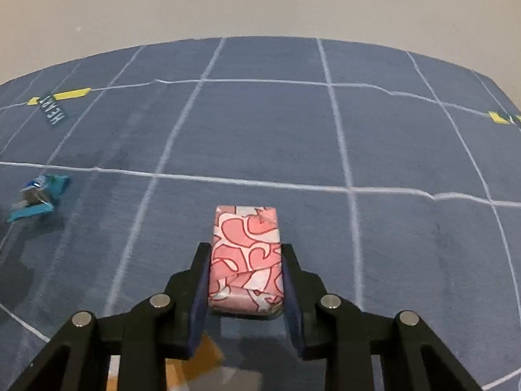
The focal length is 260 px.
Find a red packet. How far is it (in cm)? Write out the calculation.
Pixel: (245, 278)
Edge pixels: (211, 259), (280, 262)
Apparent size = sqrt((280 - 211)^2 + (262 - 259)^2) = 69 px
True size ≈ 2.9 cm
Depth = focal length * true size / apparent size = 260 * 2.9 / 69 = 10.9 cm
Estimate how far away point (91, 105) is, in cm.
24.9
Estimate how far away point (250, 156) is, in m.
0.179
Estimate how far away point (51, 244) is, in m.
0.141
